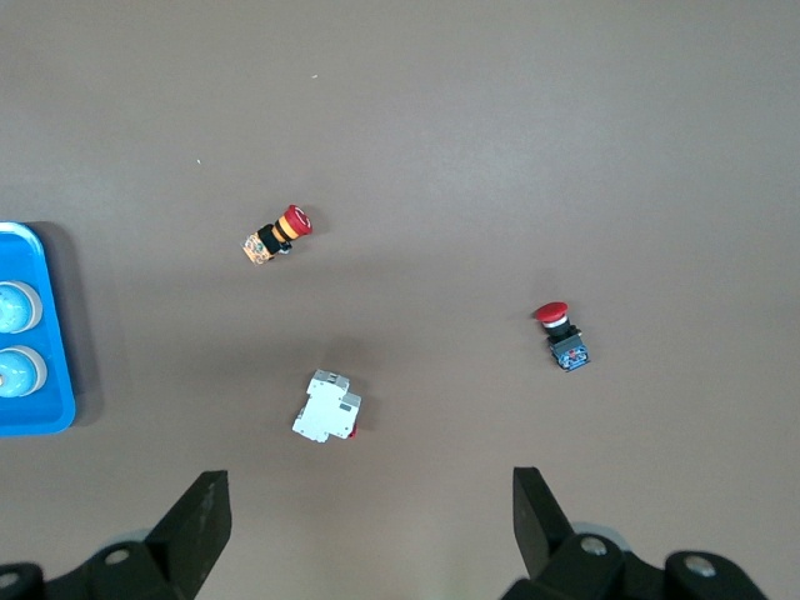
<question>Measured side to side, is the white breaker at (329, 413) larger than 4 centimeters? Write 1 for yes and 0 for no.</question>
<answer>1</answer>
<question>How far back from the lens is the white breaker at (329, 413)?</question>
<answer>About 58.2 centimeters.</answer>
